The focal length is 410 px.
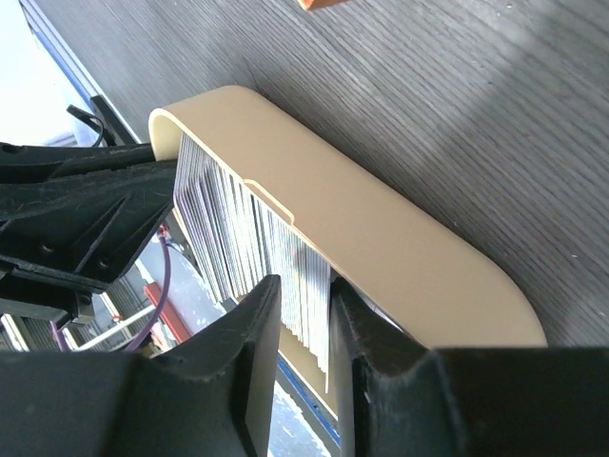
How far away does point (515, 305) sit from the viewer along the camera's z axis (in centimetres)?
11.5

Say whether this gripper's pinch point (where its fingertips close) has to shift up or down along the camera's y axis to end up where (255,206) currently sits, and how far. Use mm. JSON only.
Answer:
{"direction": "up", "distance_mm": 29}

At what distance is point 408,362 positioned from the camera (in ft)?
0.238

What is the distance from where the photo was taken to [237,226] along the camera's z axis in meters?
0.189

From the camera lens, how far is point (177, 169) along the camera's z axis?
0.653ft

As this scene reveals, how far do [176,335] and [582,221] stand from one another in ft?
2.409

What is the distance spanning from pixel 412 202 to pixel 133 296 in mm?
3642

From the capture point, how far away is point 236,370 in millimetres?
66

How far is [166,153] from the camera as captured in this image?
20.4cm

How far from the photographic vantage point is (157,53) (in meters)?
0.257

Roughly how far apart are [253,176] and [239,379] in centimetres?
8.4

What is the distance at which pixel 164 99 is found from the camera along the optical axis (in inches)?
11.33

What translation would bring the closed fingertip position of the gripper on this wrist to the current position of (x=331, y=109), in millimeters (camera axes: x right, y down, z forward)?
(11, -64, 3)

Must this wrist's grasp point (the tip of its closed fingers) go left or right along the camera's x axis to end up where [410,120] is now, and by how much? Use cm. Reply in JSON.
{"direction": "right", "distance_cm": 3.3}

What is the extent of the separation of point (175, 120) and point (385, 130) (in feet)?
0.271

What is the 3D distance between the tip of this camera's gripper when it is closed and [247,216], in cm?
4.7

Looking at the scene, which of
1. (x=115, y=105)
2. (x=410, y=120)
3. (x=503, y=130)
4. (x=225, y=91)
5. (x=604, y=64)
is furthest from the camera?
(x=115, y=105)

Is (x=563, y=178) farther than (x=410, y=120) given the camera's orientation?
No

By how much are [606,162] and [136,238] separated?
20.6 centimetres

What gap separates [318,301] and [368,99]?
79 mm

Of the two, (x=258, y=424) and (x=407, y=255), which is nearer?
(x=258, y=424)

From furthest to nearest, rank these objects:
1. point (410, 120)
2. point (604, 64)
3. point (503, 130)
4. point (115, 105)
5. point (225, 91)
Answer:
point (115, 105) > point (225, 91) > point (410, 120) > point (503, 130) > point (604, 64)

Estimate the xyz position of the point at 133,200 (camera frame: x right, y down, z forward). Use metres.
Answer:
(-0.085, -0.014, 0.207)

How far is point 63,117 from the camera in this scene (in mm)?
677

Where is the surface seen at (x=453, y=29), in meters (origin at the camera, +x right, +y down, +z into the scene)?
(0.037, -0.049, 0.101)

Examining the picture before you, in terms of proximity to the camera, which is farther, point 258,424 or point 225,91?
point 225,91

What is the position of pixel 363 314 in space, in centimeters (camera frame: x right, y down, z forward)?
(1.5, 2.1, 10.2)
